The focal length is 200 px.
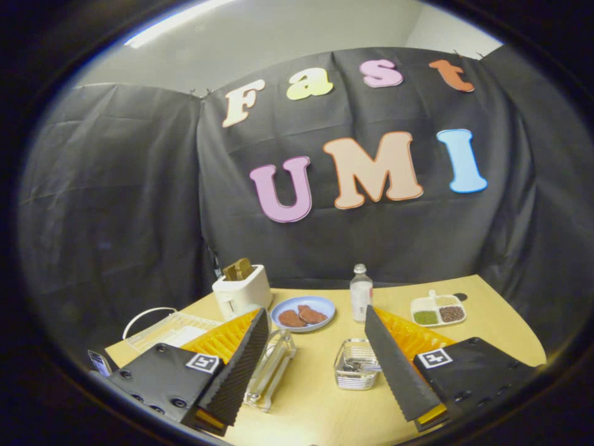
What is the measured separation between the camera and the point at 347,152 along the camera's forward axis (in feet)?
2.433

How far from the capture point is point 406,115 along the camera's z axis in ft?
2.028

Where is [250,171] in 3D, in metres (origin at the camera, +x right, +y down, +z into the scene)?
(-0.232, -0.285, 0.949)

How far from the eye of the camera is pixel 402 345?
0.253 ft

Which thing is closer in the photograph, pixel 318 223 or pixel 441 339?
pixel 441 339

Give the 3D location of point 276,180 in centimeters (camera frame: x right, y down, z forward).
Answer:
(-9.6, -21.9, 89.8)

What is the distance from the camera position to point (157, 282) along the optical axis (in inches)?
30.58

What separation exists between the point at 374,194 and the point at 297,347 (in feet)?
2.120

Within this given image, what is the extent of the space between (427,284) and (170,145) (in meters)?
1.396

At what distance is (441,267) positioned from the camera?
0.617 m

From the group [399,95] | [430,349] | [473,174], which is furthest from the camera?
[399,95]

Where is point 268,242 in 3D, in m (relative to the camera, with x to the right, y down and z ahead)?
(-0.141, 0.107, 0.973)

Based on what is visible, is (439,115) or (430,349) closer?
(430,349)

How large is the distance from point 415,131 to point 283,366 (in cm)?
96.1

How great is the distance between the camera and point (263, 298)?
641 mm

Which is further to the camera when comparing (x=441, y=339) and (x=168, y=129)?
(x=168, y=129)

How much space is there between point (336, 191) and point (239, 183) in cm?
48.8

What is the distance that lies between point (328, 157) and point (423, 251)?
1.871ft

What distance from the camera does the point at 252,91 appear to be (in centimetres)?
88.2

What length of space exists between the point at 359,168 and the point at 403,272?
506 mm

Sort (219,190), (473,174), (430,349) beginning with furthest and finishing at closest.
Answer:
(219,190) > (473,174) > (430,349)

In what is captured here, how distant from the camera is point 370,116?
2.230 ft

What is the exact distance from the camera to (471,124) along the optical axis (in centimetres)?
48.7
